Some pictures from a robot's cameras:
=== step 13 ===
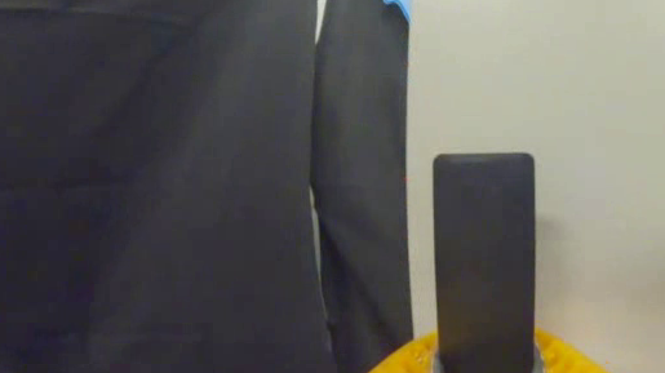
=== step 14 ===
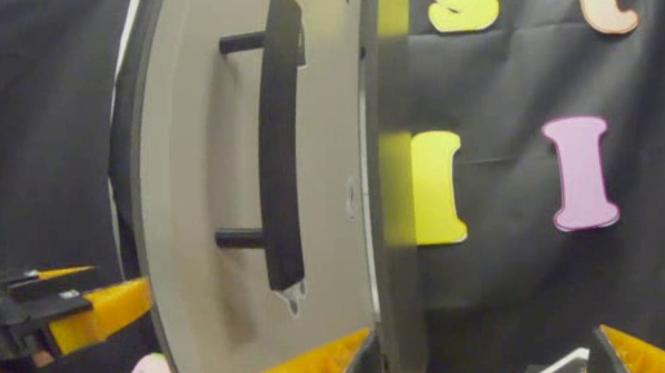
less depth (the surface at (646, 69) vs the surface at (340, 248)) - The surface at (340, 248).
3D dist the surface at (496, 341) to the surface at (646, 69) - 97 cm.
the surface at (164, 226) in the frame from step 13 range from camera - 87 cm.
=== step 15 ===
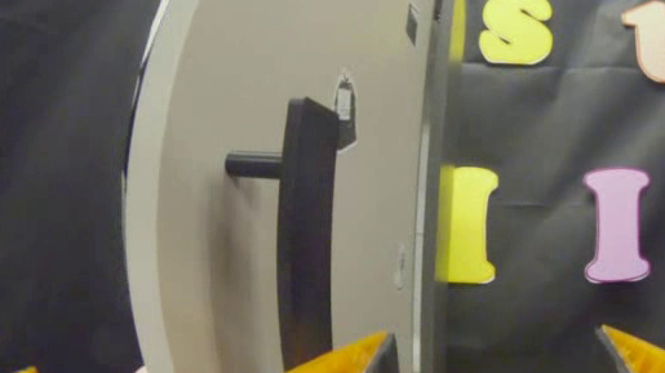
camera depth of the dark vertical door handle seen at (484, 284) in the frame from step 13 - 12 cm.
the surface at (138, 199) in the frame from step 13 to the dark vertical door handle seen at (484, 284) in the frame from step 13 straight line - 92 cm.
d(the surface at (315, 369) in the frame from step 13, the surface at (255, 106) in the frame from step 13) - 73 cm.
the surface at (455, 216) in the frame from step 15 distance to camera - 101 cm.
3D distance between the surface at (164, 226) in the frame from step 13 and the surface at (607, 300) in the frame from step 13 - 89 cm.
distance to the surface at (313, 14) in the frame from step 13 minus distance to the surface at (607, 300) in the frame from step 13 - 89 cm.
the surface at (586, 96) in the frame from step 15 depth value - 93 cm.
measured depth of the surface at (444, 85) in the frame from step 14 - 108 cm.
